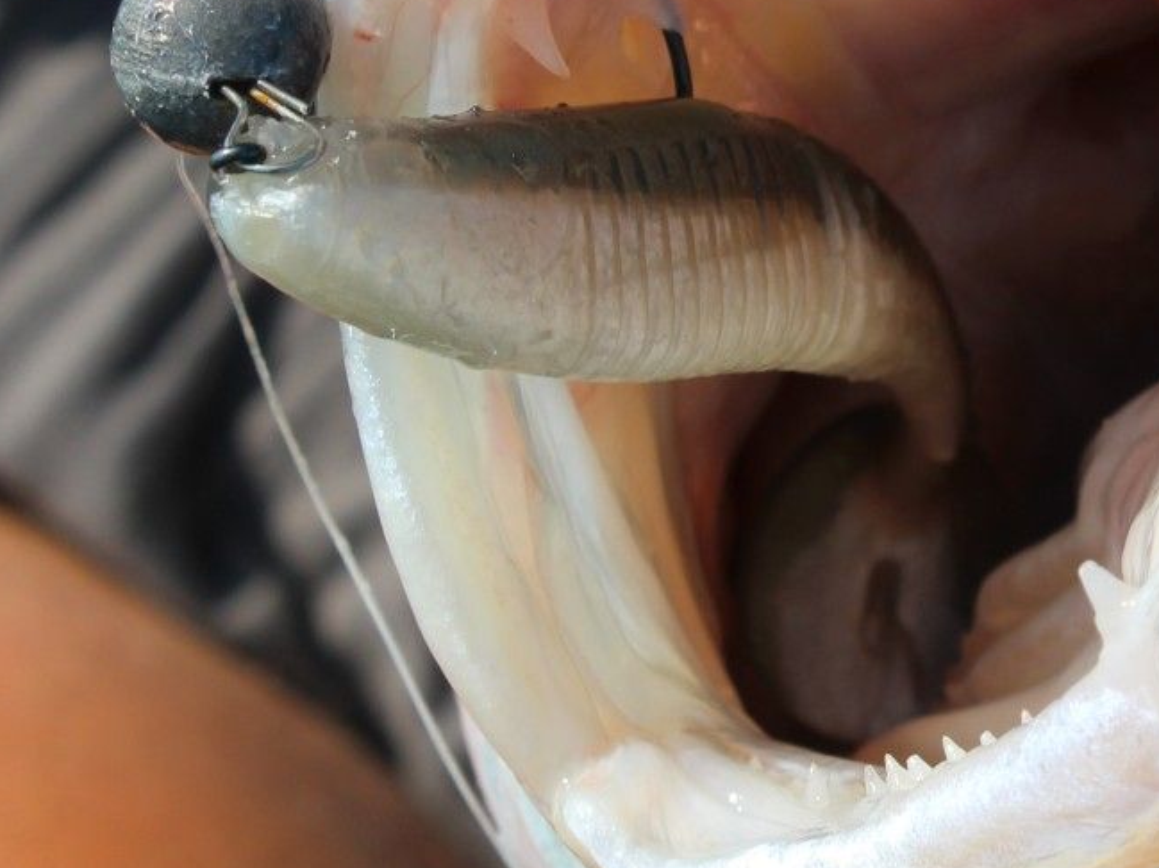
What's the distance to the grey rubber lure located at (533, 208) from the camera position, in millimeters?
259

